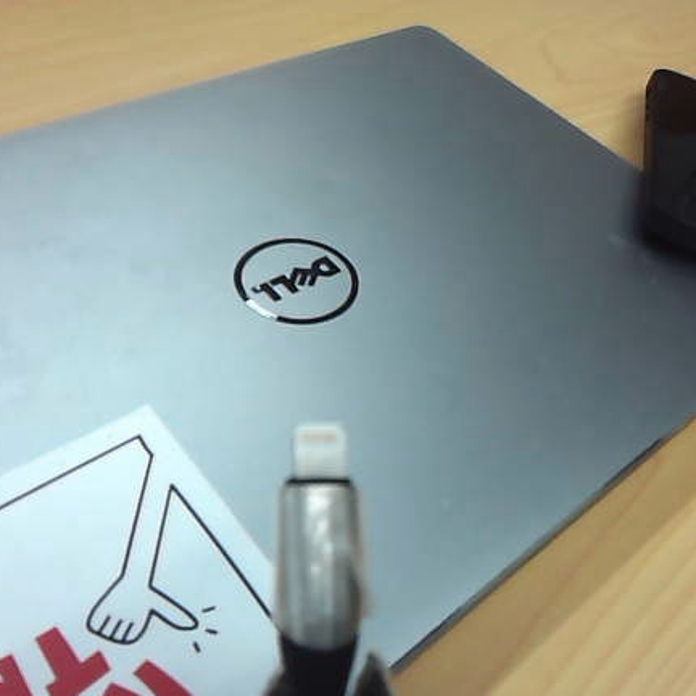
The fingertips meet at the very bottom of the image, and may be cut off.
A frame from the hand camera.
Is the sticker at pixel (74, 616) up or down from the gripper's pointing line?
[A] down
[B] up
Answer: A
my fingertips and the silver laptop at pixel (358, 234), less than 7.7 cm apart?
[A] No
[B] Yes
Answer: A
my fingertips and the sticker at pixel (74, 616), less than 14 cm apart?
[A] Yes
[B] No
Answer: A
